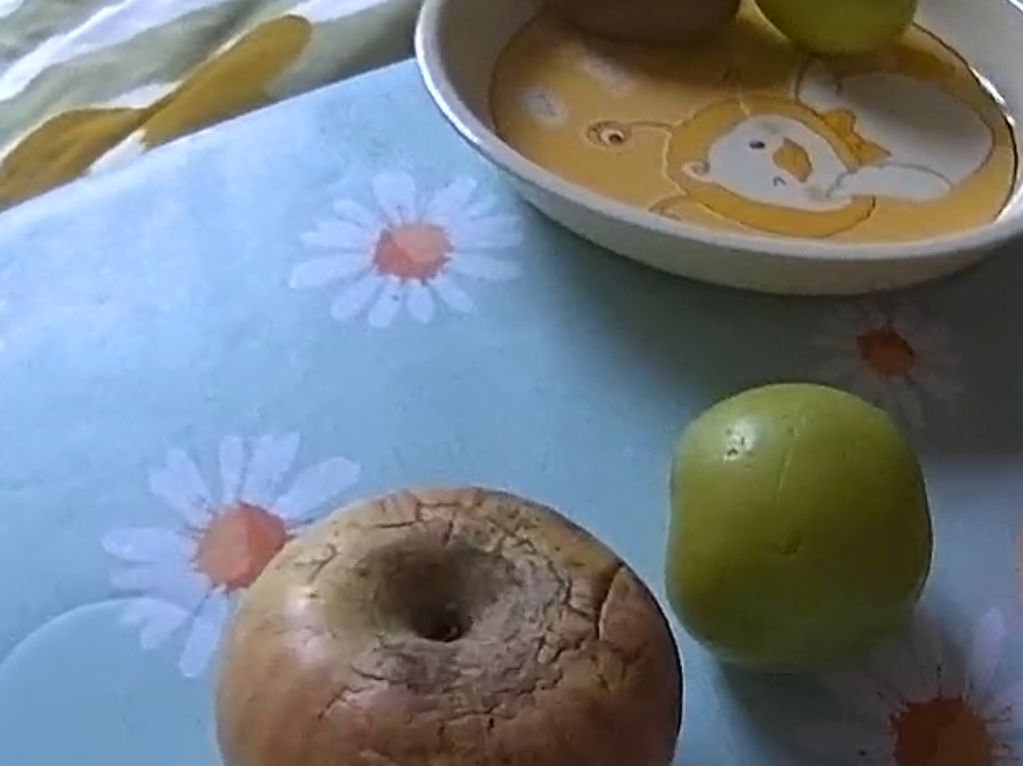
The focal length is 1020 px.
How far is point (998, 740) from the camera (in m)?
0.181
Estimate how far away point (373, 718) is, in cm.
13.1
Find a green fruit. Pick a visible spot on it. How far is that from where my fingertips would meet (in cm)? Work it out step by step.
Where the fingertips would meet: pixel (465, 756), depth ≈ 13.1 cm
Green fruit: pixel (800, 521), depth ≈ 16.0 cm
Forward = object depth - fingertip depth = 16.0 - 13.1 = 2.9 cm
Right of the fingertips ≈ 5.4 cm
Down from the fingertips ≈ -3.0 cm
Straight-line distance = √(forward² + right² + down²) = √(2.9² + 5.4² + (-3.0)²) = 6.8 cm
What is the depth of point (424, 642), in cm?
14.1
